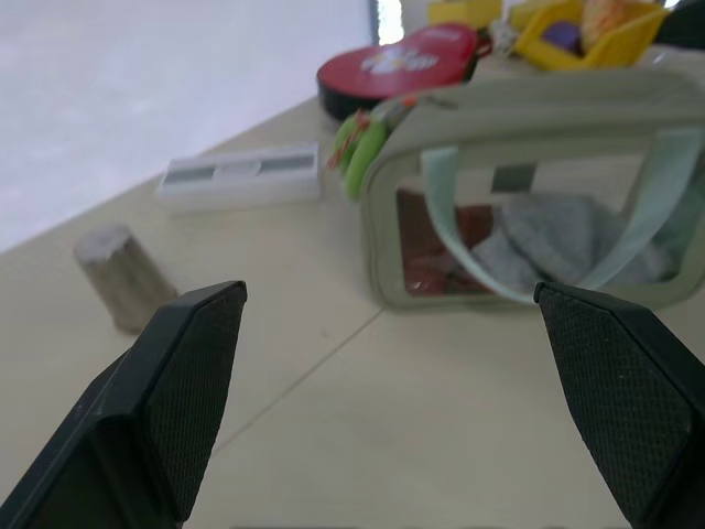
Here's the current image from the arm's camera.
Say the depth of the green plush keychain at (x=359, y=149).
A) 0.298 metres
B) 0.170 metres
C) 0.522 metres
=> A
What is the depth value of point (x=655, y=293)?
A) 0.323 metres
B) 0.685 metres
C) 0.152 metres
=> A
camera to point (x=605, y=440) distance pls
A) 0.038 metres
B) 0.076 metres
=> B
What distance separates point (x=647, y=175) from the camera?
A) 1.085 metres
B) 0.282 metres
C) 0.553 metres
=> B
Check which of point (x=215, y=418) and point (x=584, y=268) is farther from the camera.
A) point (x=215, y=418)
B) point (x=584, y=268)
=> B
